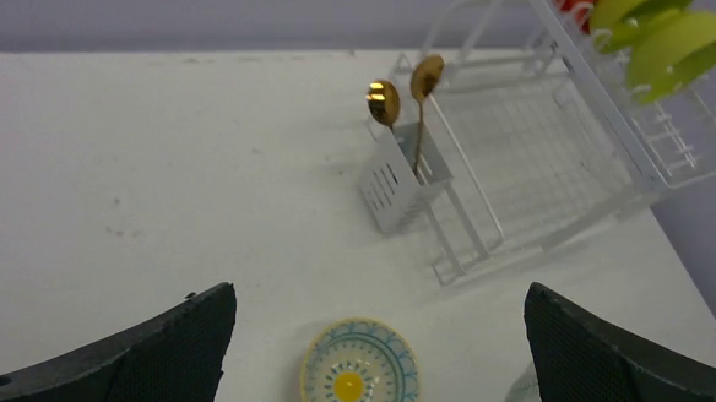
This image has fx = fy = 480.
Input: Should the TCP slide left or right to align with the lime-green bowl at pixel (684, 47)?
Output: Right.
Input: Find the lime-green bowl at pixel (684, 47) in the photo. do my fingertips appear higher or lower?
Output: Lower.
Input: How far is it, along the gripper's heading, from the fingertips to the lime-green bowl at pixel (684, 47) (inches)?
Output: Roughly 14 in.
